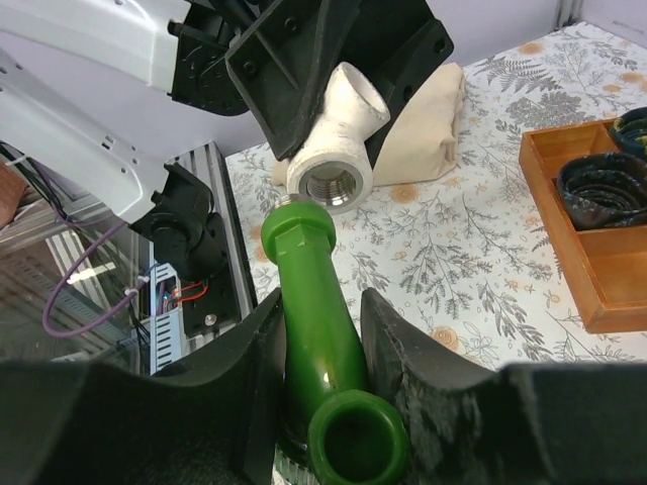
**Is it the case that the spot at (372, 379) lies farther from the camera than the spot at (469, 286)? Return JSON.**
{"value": false}

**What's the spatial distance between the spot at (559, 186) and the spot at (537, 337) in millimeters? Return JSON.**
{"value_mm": 160}

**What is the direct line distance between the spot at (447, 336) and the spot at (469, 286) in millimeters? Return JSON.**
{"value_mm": 67}

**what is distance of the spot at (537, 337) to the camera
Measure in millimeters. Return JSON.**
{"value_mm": 384}

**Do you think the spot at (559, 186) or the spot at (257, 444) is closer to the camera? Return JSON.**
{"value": "spot at (257, 444)"}

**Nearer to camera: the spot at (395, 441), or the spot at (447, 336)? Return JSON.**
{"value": "spot at (395, 441)"}

